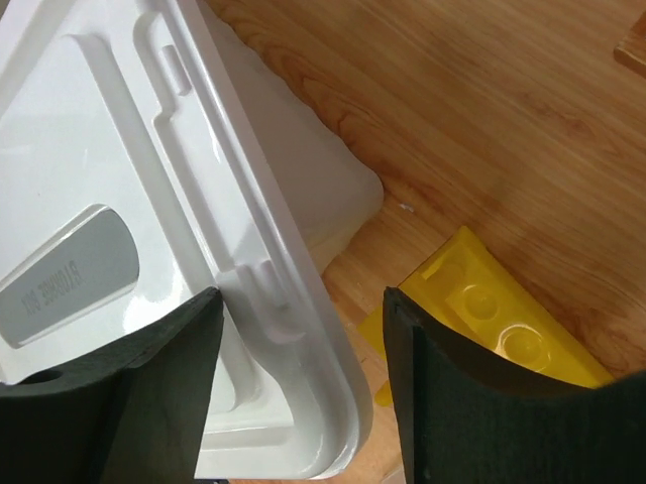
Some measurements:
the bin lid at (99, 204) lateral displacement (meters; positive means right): -0.082
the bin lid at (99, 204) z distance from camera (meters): 0.172
